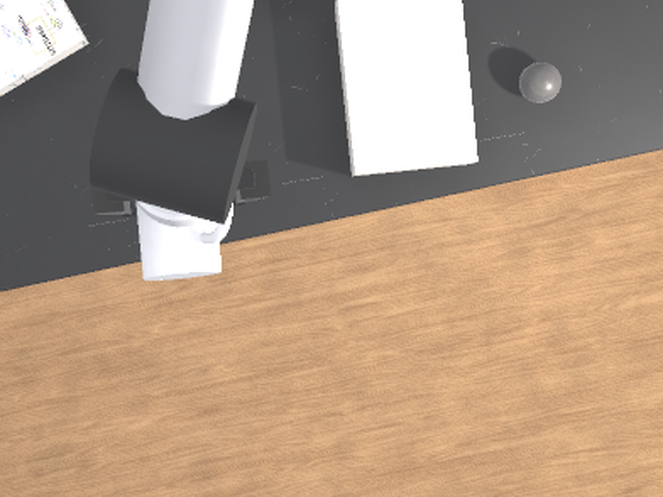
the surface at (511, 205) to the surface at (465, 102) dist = 27.4 in
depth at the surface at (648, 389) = 66.2 in
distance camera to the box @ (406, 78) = 38.7 in
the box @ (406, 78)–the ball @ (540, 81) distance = 5.5 in
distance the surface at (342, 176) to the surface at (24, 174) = 14.0 in
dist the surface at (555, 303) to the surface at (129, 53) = 37.3 in
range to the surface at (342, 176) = 40.6 in
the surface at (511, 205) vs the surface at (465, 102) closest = The surface at (465, 102)
